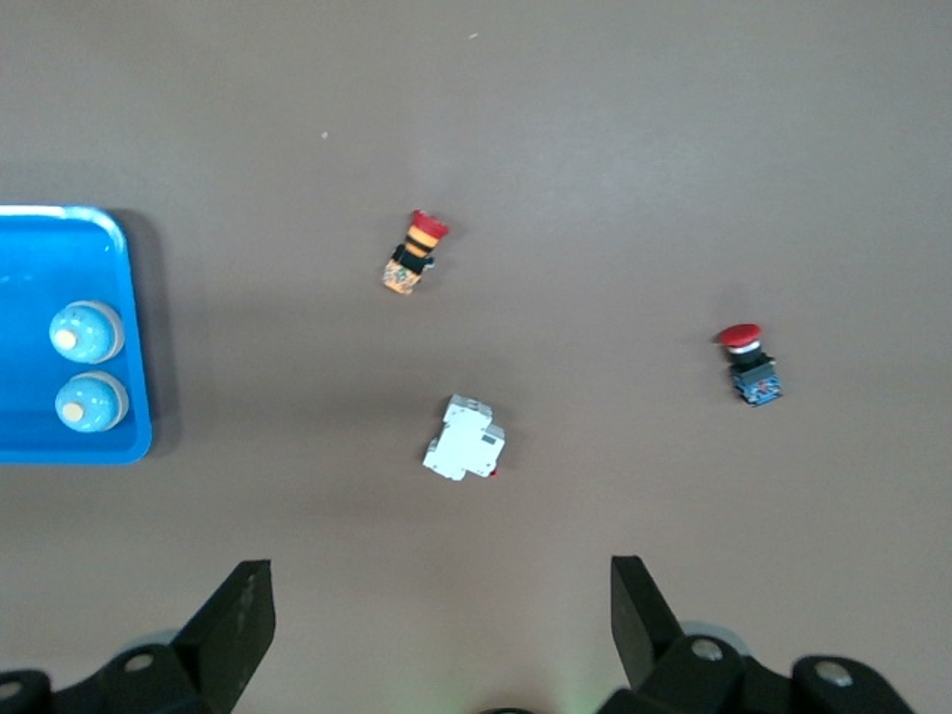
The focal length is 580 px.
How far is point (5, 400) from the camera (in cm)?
61.8
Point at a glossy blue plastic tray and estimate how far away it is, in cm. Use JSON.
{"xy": [64, 253], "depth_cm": 57.9}
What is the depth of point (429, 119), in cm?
54.6
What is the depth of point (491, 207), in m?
0.564
